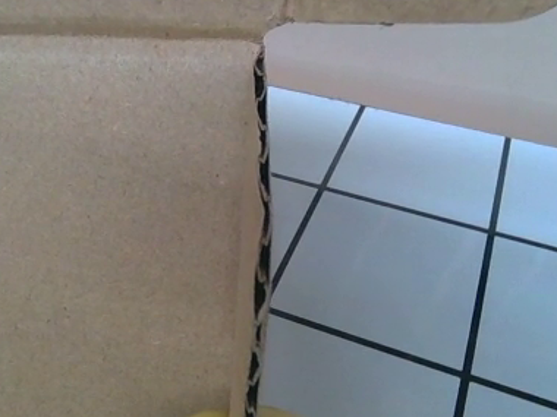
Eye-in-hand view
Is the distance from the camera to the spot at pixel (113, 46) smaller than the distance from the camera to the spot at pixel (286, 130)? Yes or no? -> yes
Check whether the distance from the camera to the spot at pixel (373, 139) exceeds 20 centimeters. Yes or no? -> yes
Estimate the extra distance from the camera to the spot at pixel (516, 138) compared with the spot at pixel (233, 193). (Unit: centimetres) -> Looks like 31.9 centimeters.
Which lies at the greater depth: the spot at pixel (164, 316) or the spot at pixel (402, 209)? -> the spot at pixel (402, 209)
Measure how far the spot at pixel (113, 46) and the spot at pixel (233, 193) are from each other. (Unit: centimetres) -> Estimated: 3.2 centimeters.
